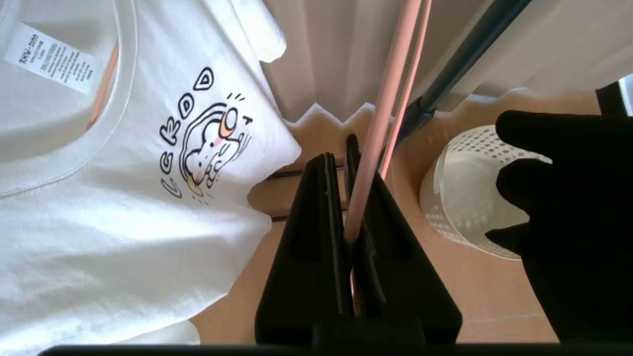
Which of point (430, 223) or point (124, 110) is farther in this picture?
point (430, 223)

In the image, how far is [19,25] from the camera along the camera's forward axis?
0.183 m

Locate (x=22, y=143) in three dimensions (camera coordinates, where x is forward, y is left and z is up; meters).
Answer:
(0.202, 0.187, 0.021)

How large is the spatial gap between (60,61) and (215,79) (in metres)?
0.209

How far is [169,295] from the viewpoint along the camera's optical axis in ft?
1.191

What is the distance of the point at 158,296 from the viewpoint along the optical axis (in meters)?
0.346

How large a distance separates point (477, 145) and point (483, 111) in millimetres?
298

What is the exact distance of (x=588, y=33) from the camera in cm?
73.6

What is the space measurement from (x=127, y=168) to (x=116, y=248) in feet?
0.251

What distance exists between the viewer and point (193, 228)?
1.428 feet

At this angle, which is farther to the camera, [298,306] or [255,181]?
[255,181]

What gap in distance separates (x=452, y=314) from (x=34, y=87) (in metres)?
0.258

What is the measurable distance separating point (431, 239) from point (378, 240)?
119.7 cm

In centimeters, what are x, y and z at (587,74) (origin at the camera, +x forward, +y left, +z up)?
(95.8, -81.9, 30.8)

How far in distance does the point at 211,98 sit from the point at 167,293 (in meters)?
0.244

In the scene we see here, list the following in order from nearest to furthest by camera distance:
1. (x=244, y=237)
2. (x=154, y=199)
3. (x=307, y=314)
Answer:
(x=307, y=314)
(x=154, y=199)
(x=244, y=237)

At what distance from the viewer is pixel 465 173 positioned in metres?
1.161

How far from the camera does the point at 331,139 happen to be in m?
1.250

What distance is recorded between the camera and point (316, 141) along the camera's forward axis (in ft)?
4.086

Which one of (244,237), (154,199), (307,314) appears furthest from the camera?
(244,237)

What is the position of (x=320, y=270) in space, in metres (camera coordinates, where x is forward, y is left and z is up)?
(0.086, -0.002, -0.025)

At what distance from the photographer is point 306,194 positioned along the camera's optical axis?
4.50 inches

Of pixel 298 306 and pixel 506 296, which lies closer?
pixel 298 306
